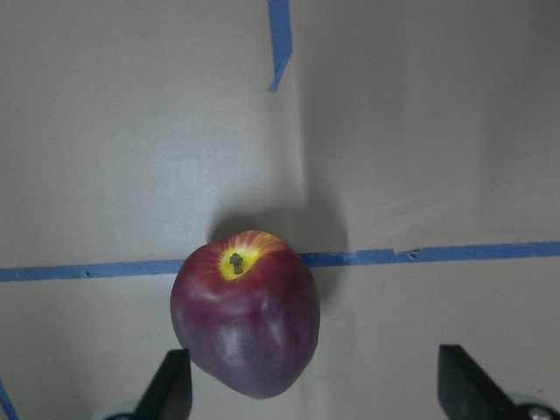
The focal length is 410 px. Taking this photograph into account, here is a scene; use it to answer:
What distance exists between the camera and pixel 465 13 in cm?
18.5

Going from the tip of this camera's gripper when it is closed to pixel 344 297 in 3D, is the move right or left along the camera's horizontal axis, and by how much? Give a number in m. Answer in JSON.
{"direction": "right", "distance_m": 0.027}

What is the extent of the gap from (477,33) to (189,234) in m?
0.183

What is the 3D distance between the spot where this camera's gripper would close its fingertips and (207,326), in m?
0.052

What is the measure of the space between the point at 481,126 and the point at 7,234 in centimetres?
28.3

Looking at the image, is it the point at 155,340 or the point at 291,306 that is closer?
the point at 291,306

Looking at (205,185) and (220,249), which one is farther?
(205,185)

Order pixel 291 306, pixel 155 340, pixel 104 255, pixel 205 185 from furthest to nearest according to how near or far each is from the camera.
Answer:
1. pixel 155 340
2. pixel 104 255
3. pixel 205 185
4. pixel 291 306

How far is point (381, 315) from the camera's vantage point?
0.253m

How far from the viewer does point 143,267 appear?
0.255 m

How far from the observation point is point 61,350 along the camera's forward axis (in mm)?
289

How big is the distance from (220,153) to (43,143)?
0.101 meters

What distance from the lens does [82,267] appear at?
259 mm

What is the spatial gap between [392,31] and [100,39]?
14.4 cm

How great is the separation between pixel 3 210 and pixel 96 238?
0.059 meters

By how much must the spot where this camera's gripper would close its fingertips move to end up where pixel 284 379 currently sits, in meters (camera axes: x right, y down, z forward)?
(-0.010, 0.022, 0.032)

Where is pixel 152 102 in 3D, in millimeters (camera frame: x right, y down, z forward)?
(-68, -56, 214)

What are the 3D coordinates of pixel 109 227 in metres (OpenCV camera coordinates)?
(-0.104, 0.011, 0.246)

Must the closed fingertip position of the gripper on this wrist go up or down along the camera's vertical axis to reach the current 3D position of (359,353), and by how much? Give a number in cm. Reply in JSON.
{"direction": "down", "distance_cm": 3.6}

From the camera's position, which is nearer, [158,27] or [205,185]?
[158,27]

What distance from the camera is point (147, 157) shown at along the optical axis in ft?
0.742

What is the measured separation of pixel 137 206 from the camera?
0.782 feet

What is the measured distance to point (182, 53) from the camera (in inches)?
8.00

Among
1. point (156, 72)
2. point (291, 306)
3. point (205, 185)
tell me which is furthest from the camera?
point (205, 185)

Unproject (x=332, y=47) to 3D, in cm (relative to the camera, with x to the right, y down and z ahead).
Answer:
(2.5, -7.8, 19.6)

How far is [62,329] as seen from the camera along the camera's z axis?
0.281 metres
